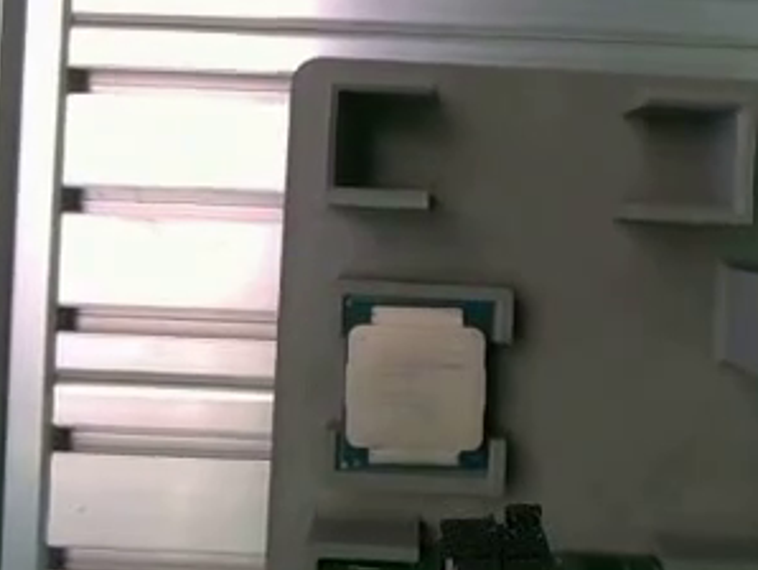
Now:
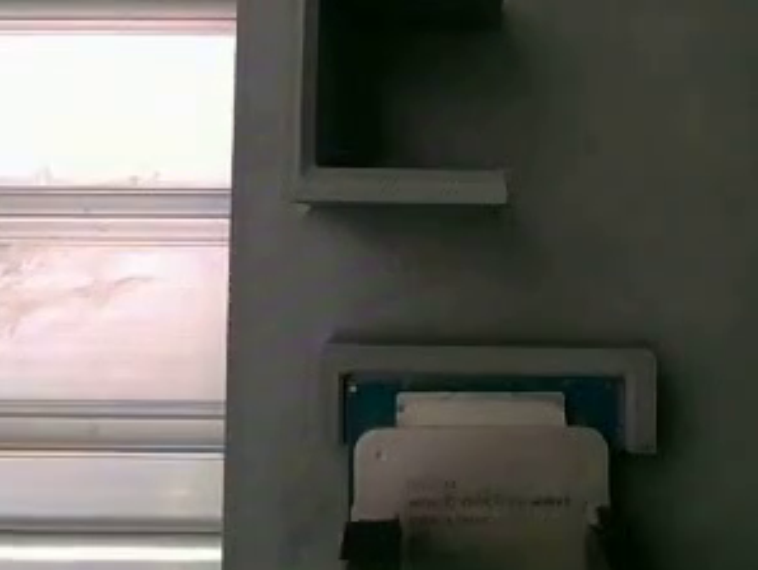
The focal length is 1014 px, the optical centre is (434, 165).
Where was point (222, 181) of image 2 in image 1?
[276, 188]
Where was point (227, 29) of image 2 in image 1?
[282, 99]
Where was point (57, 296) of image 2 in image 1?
[182, 249]
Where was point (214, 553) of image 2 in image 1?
[269, 397]
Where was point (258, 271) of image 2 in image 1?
[297, 238]
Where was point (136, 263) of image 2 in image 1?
[227, 232]
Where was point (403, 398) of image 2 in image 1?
[375, 309]
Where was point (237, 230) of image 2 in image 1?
[288, 218]
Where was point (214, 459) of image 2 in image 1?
[270, 342]
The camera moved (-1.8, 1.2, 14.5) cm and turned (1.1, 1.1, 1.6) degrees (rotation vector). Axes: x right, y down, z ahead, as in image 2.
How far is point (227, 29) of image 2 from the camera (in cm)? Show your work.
In image 1: (282, 99)
Lens distortion: small
Corrected for the turn = (282, 99) rotated by (-1.1, -1.1, -1.6) degrees = (261, 123)
Disparity in y = 123 - 29 = 94 px
Pixels from centre = 123 - 165 = -42 px
Depth = (focal length * move down - pixels from centre * move ahead) / disparity = (1014 * 1.2 - (-42) * 14.5) / 94 = (1216.8 - (-609)) / 94 = 1825.8 / 94 = 19.4 cm
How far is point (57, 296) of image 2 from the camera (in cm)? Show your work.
In image 1: (182, 249)
Lens distortion: small
Corrected for the turn = (182, 249) rotated by (-1.1, -1.1, -1.6) degrees = (163, 276)
Disparity in x = 163 - 57 = 106 px
Pixels from centre = 163 - 434 = -271 px
Depth = (focal length * move right - pixels from centre * move ahead) / disparity = (1014 * (-1.8) - (-271) * 14.5) / 106 = (-1825.2 - (-3929.5)) / 106 = 2104.3 / 106 = 19.9 cm
